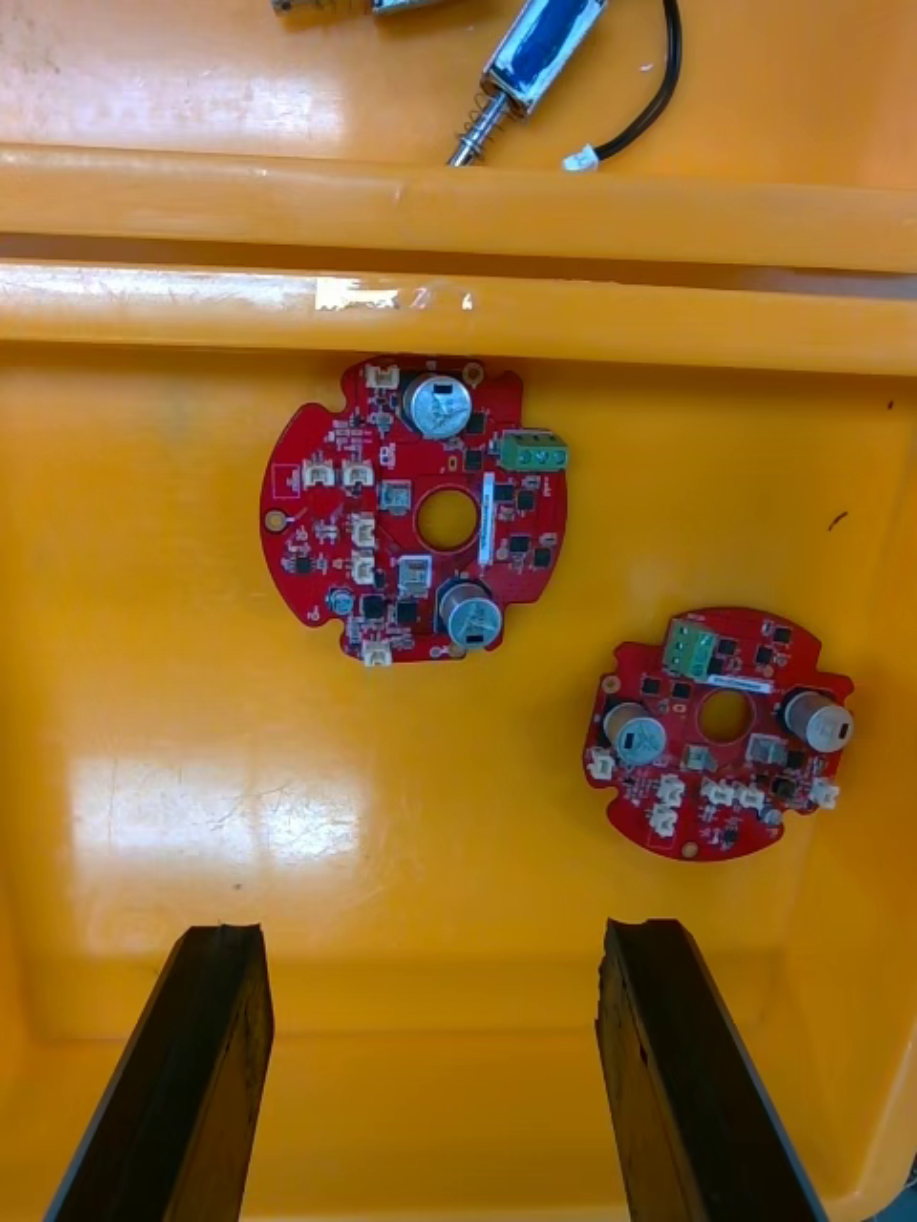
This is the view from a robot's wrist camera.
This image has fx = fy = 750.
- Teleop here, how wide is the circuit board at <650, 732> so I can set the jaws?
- The circuit board at <650, 732>: about 8.6 cm.
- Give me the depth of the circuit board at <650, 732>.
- Looks like 23.3 cm.
